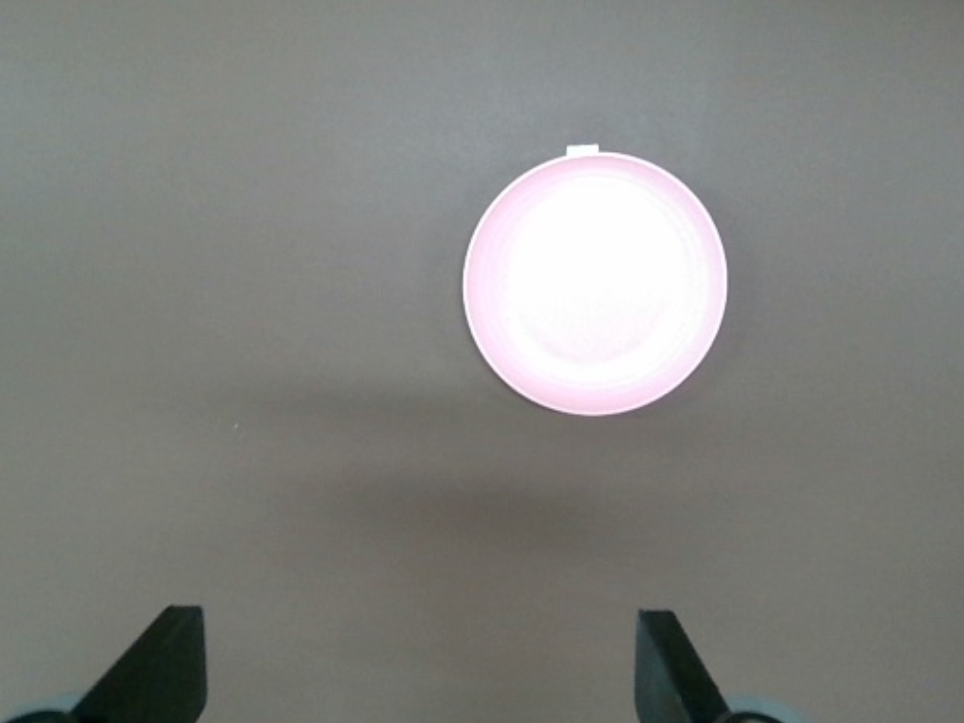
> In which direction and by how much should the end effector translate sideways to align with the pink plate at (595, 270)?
108 millimeters right
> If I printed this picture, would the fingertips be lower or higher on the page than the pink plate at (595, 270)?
lower
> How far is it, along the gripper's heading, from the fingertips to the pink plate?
410 millimeters
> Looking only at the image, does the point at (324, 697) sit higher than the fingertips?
no
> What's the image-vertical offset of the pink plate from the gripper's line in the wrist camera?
88 millimeters up
